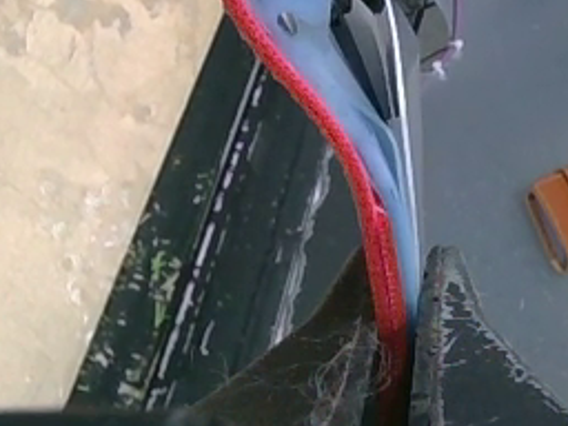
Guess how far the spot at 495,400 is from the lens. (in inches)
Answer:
3.3 inches.
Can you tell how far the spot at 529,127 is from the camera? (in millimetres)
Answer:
740 millimetres.
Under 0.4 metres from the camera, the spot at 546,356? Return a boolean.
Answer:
False
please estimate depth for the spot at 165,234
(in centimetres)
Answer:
53.8 centimetres.
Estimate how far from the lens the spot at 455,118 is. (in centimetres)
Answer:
69.2 centimetres.
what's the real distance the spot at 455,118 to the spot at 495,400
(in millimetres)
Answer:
628 millimetres.
